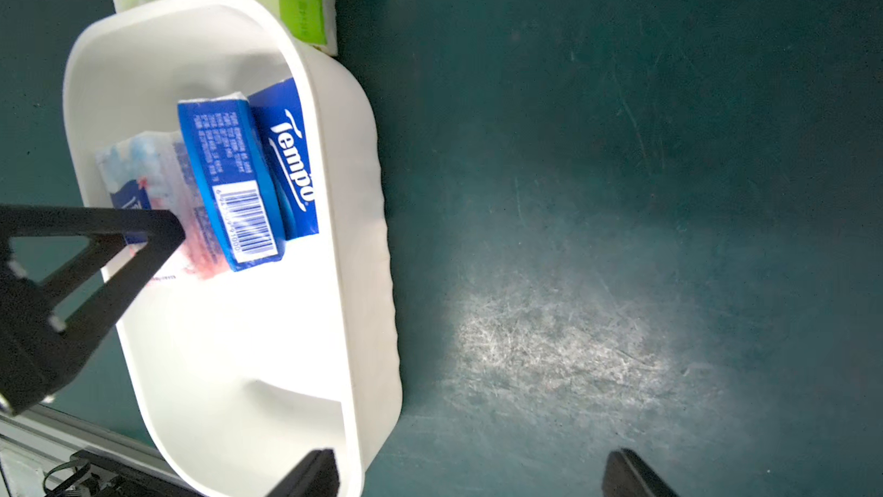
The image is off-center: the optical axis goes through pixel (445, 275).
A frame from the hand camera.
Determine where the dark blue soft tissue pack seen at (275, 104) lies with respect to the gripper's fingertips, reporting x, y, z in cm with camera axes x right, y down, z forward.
-9.7, -12.8, 8.7
